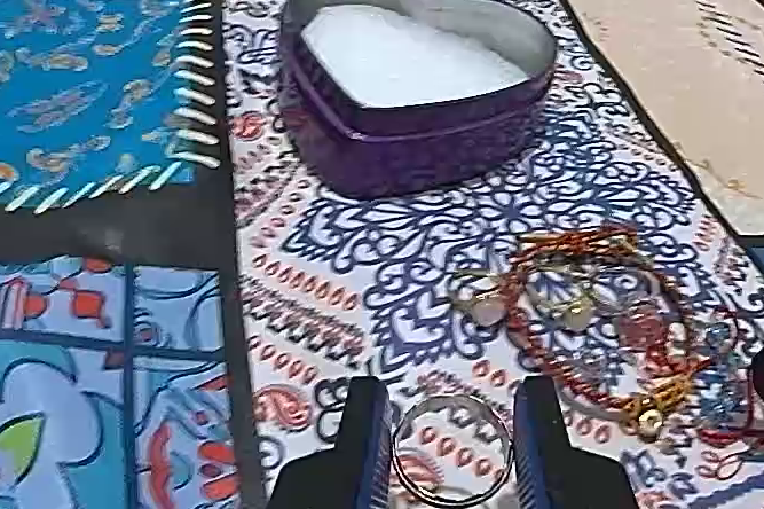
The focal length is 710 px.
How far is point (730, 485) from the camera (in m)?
0.16
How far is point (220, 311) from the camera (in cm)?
19.3
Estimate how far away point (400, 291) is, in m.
0.20
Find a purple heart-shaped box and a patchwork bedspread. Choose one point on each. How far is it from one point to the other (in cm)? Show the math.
Purple heart-shaped box: at (361, 149), depth: about 20.6 cm
Patchwork bedspread: at (5, 288), depth: about 16.5 cm
Offset in the image plane: about 10.4 cm
Depth offset = 20.6 - 16.5 = 4.1 cm
Distance = sqrt(offset in the image plane^2 + depth offset^2) = sqrt(10.4^2 + 4.1^2) = 11.2 cm
